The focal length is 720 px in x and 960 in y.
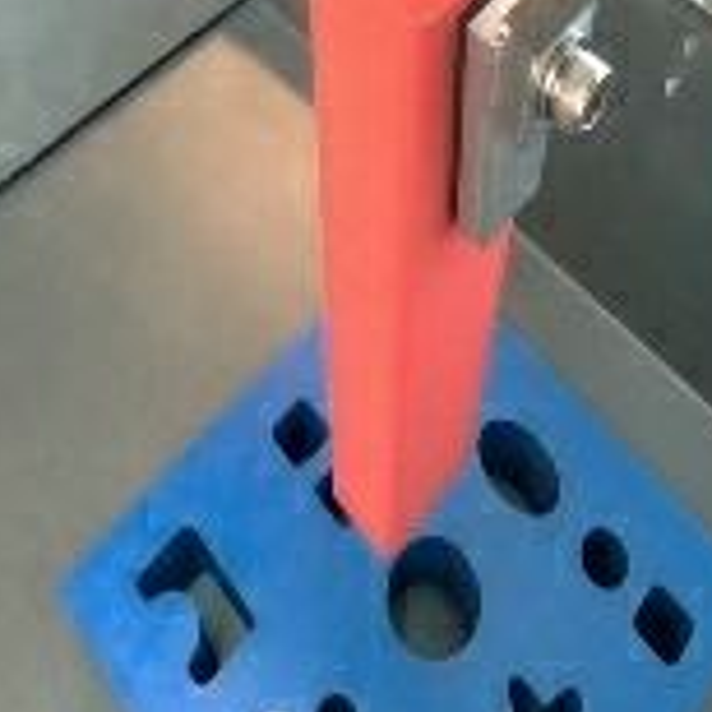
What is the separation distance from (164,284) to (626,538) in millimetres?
296

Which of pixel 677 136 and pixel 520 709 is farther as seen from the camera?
pixel 677 136

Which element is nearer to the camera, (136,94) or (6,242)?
(6,242)

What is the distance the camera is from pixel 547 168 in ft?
1.473

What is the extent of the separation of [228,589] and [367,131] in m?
0.260

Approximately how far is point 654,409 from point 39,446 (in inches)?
14.15

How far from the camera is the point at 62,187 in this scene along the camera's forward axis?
1.623ft

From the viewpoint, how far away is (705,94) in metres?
0.365

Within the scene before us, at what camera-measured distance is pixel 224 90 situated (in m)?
0.534

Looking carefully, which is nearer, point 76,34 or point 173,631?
point 173,631

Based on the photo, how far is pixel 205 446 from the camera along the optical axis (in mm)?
364

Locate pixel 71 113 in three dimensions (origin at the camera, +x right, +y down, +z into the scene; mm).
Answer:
(-200, -129, 509)

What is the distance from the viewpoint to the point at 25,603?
0.385 metres

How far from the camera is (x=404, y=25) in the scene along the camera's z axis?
10.7 cm

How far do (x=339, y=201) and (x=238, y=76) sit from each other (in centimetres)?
42.7

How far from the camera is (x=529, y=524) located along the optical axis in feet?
1.139

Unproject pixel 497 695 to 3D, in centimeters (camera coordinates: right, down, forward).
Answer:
(6.1, 11.0, 31.6)

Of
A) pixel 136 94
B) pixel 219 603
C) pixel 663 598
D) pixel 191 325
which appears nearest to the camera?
pixel 663 598

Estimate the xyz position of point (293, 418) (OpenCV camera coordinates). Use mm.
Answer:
(-32, 24, 380)

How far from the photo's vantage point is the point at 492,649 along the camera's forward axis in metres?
0.324

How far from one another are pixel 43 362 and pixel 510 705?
0.990ft

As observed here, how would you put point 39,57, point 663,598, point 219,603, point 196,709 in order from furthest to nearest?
point 39,57 > point 219,603 > point 663,598 > point 196,709

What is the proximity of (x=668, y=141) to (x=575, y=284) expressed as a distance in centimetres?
9.9
